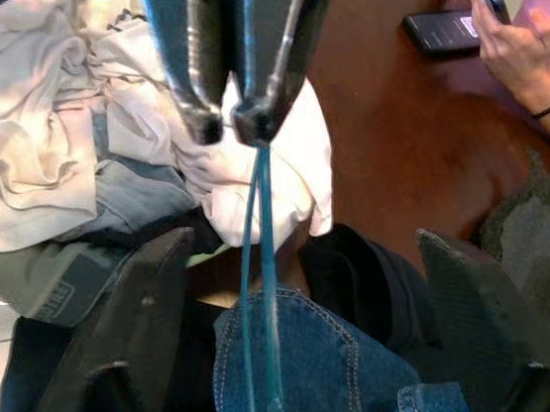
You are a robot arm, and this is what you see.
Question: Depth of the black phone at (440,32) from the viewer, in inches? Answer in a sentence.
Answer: The z-distance from the camera to the black phone at (440,32) is 22.6 in.

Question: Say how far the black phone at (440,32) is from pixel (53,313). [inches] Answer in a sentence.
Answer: Going straight from the black phone at (440,32) to pixel (53,313) covers 23.4 in.

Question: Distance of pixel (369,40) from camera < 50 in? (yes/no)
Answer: yes

